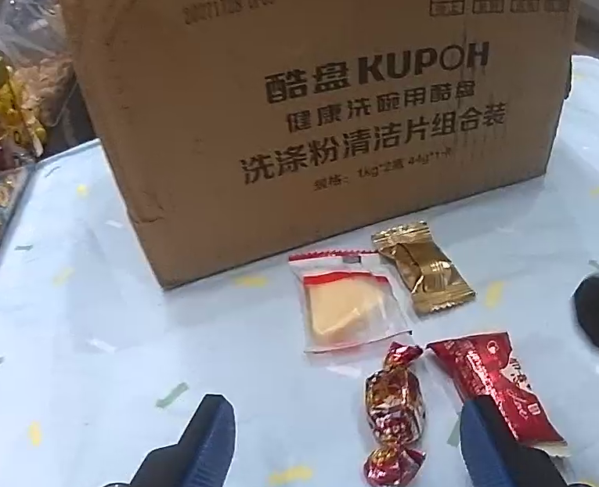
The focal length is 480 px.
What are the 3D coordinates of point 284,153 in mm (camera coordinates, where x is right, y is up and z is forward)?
(-7, 38, 201)

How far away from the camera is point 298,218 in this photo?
227 mm

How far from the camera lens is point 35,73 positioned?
528 millimetres

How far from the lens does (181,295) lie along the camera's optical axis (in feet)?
0.743

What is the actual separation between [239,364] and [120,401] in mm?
54

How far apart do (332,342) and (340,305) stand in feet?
0.052

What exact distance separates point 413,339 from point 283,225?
81 mm

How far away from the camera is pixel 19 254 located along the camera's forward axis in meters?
0.275

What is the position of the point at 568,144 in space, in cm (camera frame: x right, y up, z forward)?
(18.1, 7.1, 28.8)

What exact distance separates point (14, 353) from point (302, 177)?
0.170 m

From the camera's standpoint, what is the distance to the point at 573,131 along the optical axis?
0.302 meters

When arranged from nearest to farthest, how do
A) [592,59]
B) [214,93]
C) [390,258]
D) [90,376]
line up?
[214,93]
[90,376]
[390,258]
[592,59]

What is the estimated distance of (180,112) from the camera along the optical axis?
17.5 centimetres

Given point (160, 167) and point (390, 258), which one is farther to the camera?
point (390, 258)

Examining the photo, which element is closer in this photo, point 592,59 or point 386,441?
point 386,441

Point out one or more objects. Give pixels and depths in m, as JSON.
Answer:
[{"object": "KUPOH cardboard box", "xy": [322, 86], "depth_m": 0.186}]

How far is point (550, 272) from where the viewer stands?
206 millimetres

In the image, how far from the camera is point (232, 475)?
0.510 feet
